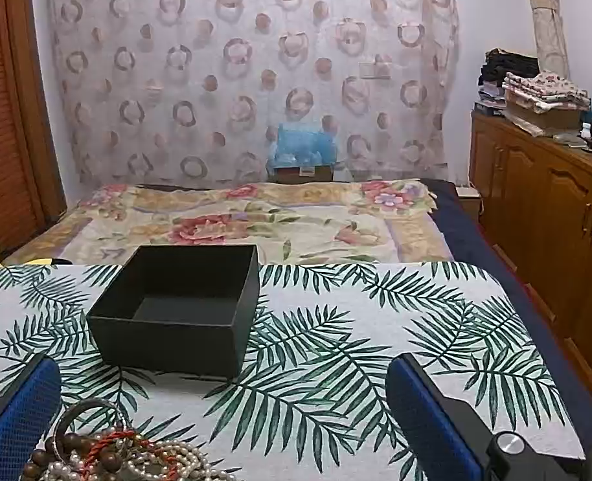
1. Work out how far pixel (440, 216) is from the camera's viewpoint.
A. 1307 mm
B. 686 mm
A
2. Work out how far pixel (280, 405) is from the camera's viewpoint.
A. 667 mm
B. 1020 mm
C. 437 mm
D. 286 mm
D
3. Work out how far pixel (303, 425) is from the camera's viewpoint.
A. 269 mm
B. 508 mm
A
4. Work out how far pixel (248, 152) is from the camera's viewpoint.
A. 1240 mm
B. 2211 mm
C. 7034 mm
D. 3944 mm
B
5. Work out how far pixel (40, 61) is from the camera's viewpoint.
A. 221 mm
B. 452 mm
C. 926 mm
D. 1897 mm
D
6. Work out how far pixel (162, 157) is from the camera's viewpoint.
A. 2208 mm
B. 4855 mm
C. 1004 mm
A
